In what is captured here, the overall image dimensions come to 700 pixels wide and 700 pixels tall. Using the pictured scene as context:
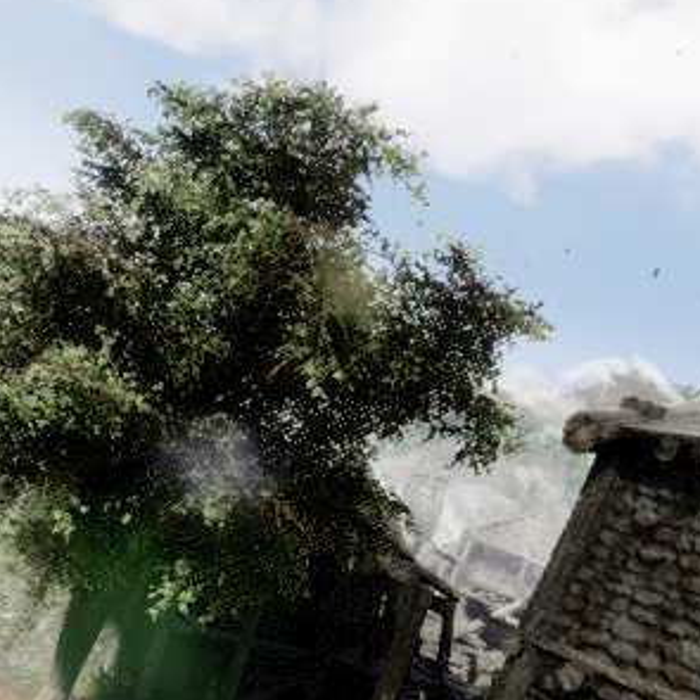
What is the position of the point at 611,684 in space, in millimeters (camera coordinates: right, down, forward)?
(2919, 3804, 8782)

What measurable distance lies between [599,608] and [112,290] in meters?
7.61

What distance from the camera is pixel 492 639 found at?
145 ft

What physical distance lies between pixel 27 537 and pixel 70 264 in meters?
4.13

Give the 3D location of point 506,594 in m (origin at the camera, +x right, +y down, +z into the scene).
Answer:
(8.24, 13.18, 41.30)

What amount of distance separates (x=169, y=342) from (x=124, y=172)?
377 centimetres

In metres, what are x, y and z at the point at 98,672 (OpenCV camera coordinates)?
(-6.80, 8.66, 19.74)

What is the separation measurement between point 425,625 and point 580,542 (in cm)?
3277

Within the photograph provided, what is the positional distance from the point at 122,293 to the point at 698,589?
862 centimetres

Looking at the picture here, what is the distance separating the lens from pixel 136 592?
20.4 metres

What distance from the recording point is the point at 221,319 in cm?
1283

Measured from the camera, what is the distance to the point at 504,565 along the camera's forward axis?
6179 cm

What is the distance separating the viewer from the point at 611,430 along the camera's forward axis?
9829mm

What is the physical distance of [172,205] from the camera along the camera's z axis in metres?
13.3

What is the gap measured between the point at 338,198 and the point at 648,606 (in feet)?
24.6

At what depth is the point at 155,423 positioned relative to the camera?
400 inches

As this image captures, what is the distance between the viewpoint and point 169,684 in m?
20.8

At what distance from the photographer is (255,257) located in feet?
36.4
